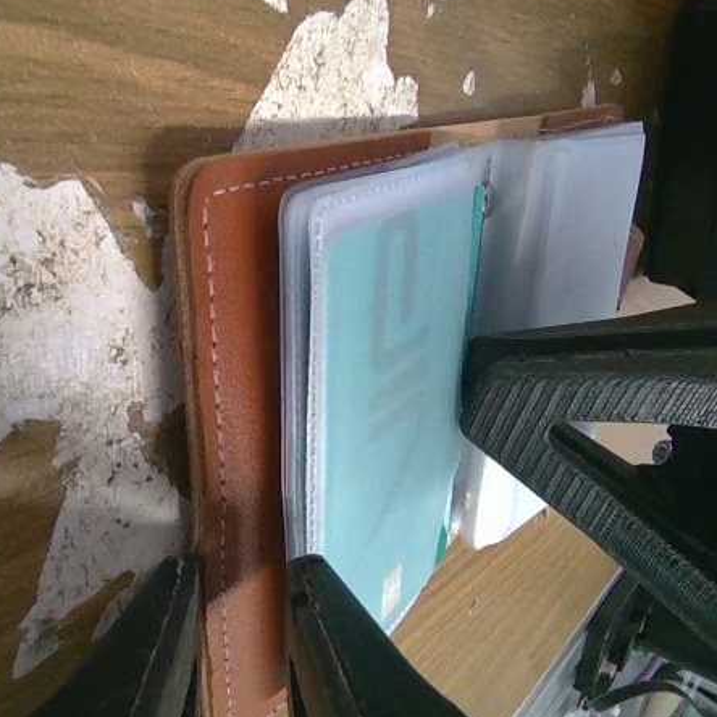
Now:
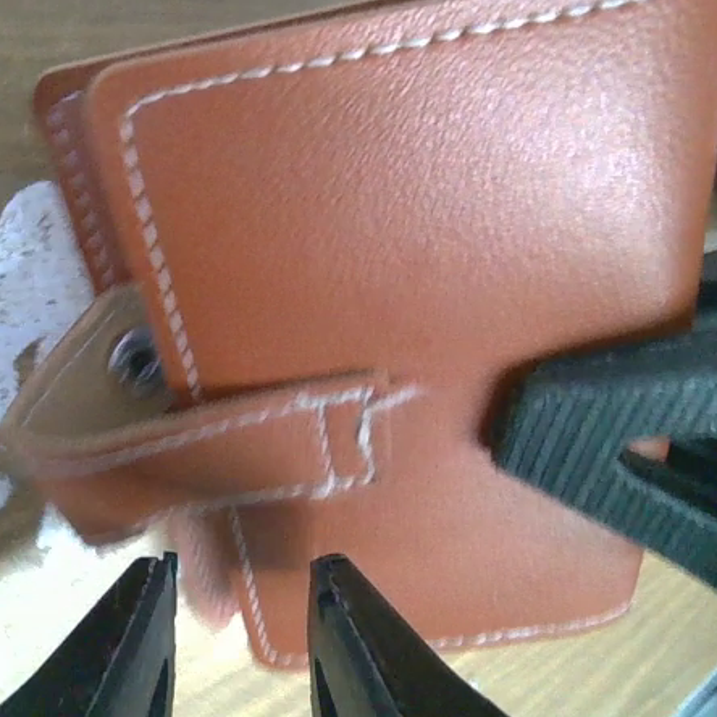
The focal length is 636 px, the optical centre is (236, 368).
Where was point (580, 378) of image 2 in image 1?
moved
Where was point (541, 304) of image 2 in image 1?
moved
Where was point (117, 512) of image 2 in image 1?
moved
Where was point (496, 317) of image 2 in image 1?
moved
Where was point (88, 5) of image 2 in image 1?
out of view
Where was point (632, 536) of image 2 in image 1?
moved
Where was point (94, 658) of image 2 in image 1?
on the gripper
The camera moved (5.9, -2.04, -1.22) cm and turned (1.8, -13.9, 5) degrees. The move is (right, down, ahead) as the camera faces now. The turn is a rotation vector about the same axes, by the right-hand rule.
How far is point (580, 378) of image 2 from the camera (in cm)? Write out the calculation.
In image 1: it moved, so can't triangulate
Estimated depth ~ 8.0 cm
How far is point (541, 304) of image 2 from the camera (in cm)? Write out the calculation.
In image 1: it moved, so can't triangulate
Estimated depth ~ 7.8 cm
